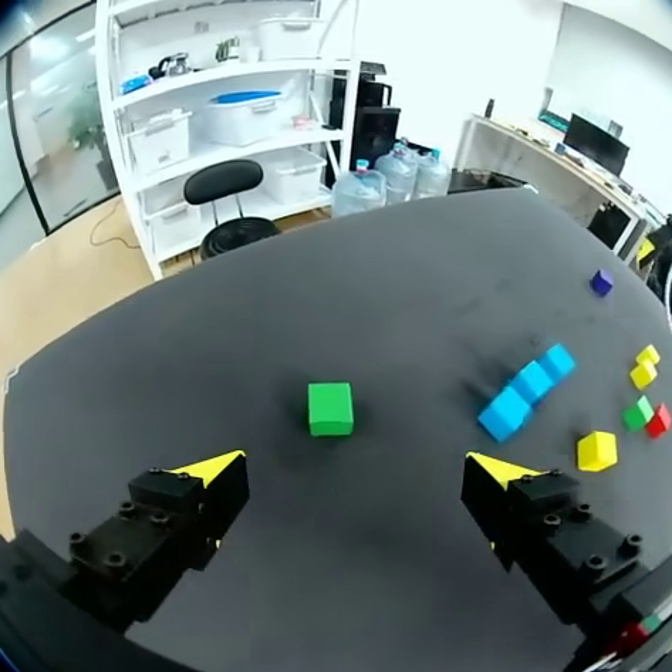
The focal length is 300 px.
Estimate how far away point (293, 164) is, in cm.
146.6
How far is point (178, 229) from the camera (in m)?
1.15
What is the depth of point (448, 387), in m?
0.26
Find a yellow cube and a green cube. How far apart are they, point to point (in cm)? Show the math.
Yellow cube: pixel (598, 451), depth ≈ 19.5 cm
Green cube: pixel (330, 398), depth ≈ 20.9 cm
Gap in the image plane ≈ 25.0 cm
Depth gap = 20.9 - 19.5 = 1.4 cm
Straight-line distance = √(gap in the image plane² + depth gap²) = √(25.0² + 1.4²) = 25.0 cm
